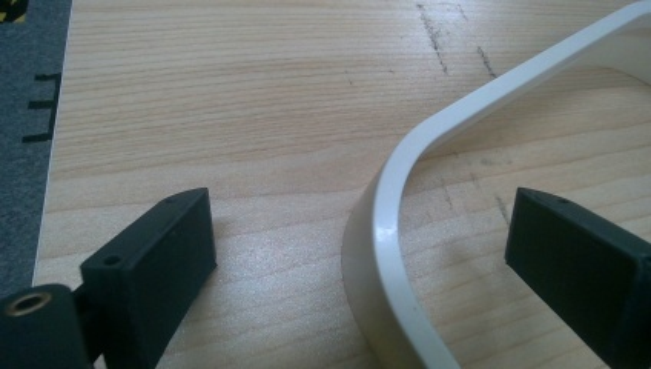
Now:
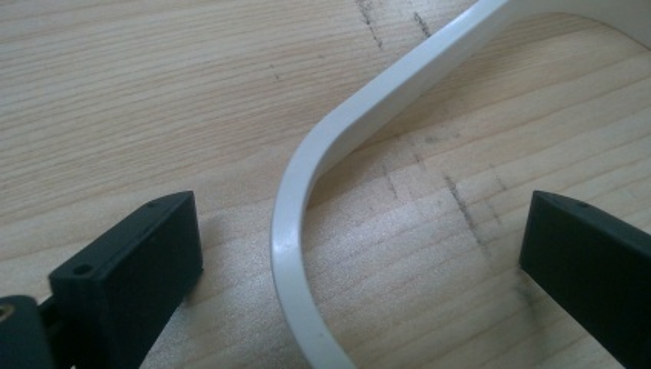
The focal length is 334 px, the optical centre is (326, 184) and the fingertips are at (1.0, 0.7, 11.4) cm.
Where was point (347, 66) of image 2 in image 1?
[415, 84]
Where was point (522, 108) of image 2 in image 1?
[569, 147]
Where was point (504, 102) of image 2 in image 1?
[553, 139]
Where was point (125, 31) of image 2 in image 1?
[214, 18]
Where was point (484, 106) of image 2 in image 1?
[535, 140]
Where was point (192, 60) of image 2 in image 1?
[274, 55]
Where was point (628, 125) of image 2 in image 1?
out of view
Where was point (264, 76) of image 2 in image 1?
[339, 80]
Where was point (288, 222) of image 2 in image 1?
[390, 207]
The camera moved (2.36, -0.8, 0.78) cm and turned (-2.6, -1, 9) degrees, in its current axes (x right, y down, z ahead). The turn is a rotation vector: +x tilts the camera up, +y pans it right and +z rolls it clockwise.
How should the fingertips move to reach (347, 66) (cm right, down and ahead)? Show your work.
Same point in image 1: (415, 84)
Lens distortion: small
Without the rotation = (415, 84) rotated by (2.6, 1, -9) degrees = (404, 53)
Parallax in x = 404 - 347 = 57 px
Pixels from centre = 404 - 326 = 78 px
Depth = (focal length · move right - pixels from centre · move ahead) / parallax = (334 · 2.36 - 78 · 0.78) / 57 = (788.24 - 60.84) / 57 = 727.4 / 57 = 12.8 cm
Right of the camera = (x - centre x) · depth / focal length = (347 - 326) · 12.8 / 334 = 0.8 cm
Down from the camera = (y - centre y) · depth / focal length = (66 - 184) · 12.8 / 334 = -4.5 cm
From the fingertips = (right, down, depth) - fingertips = (0.8, -4.5, 12.8) - (1.0, 0.7, 11.4) = (-0.2, -5.2, 1.4) cm
Would closing now pinch that exact spot? no
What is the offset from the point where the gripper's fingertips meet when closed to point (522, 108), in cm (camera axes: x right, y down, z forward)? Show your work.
Same point in image 1: (569, 147)
Lens distortion: small
Without the rotation = (569, 147) rotated by (2.6, 1, -9) degrees = (570, 92)
Parallax in x = 570 - 522 = 48 px
Pixels from centre = 570 - 326 = 244 px
Depth = (focal length · move right - pixels from centre · move ahead) / parallax = (334 · 2.36 - 244 · 0.78) / 48 = (788.24 - 190.32) / 48 = 597.92 / 48 = 12.5 cm
Right of the camera = (x - centre x) · depth / focal length = (522 - 326) · 12.5 / 334 = 7.3 cm
Down from the camera = (y - centre y) · depth / focal length = (108 - 184) · 12.5 / 334 = -2.8 cm
From the fingertips = (right, down, depth) - fingertips = (7.3, -2.8, 12.5) - (1.0, 0.7, 11.4) = (6.3, -3.5, 1.1) cm
Would closing now pinch that exact spot? no
